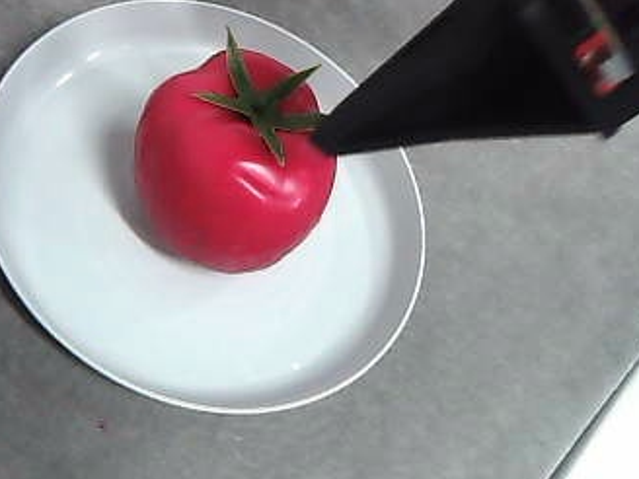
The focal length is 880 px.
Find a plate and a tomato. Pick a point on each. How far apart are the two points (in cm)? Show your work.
Plate: pixel (117, 304), depth ≈ 34.2 cm
Tomato: pixel (223, 178), depth ≈ 31.2 cm
Difference across the image ≈ 6.2 cm
Depth difference = 34.2 − 31.2 = 3.0 cm
Distance = √(difference across the image² + depth difference²) = √(6.2² + 3.0²) = 6.9 cm
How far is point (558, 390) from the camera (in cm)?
41.3
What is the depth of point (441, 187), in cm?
43.1
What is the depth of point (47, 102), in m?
0.358
